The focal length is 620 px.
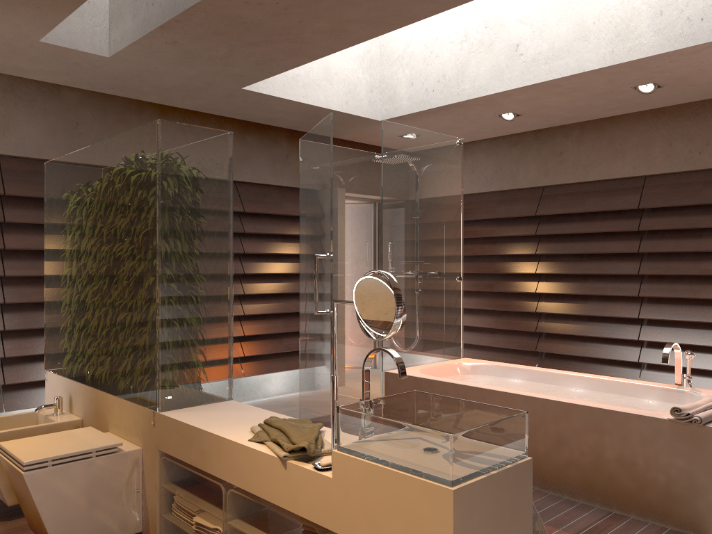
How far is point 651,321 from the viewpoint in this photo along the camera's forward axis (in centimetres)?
531

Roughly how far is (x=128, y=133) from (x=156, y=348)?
0.96 metres

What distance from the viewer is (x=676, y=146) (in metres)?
5.15

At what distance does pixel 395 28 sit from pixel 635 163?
3.05m

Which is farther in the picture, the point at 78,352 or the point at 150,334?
the point at 78,352

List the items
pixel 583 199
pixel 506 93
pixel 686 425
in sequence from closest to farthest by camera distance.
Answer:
pixel 686 425 → pixel 506 93 → pixel 583 199

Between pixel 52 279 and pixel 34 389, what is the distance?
1.45 m

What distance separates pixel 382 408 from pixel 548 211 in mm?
4533

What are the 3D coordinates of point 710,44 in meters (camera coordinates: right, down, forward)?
(2.07, -1.30, 3.60)

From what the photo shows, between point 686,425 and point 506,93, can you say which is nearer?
point 686,425

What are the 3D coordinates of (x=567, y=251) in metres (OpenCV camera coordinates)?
(1.98, -0.15, 5.78)

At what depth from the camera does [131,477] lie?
261cm

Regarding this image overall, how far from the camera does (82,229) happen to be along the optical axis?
10.3 feet

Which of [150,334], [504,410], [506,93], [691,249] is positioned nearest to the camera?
[504,410]

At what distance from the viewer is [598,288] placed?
220 inches

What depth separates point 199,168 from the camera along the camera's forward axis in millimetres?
2646

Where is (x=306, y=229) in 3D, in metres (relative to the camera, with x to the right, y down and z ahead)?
(-0.37, -0.28, 4.60)

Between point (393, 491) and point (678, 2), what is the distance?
3513 mm

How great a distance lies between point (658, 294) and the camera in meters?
5.19

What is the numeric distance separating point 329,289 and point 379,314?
2422 mm

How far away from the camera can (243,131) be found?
5.73 meters

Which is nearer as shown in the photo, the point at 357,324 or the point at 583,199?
the point at 357,324

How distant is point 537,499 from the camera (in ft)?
10.5
